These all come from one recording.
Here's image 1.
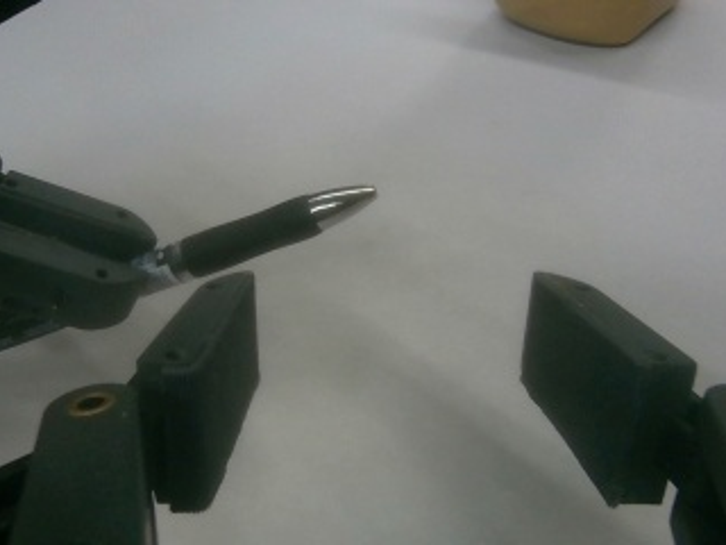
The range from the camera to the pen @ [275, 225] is 12 cm.
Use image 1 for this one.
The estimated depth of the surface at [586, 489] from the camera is 12 cm.
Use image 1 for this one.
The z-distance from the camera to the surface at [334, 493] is 13 cm.
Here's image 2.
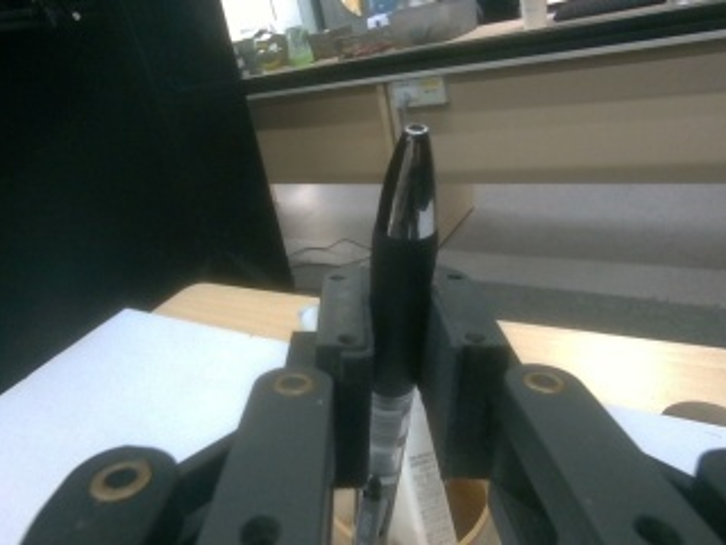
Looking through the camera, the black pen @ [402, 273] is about 9 cm away.
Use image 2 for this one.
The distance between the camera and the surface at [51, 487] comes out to 34 cm.
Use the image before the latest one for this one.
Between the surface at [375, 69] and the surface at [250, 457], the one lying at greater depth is the surface at [375, 69].
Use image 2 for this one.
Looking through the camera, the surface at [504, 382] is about 7 cm away.
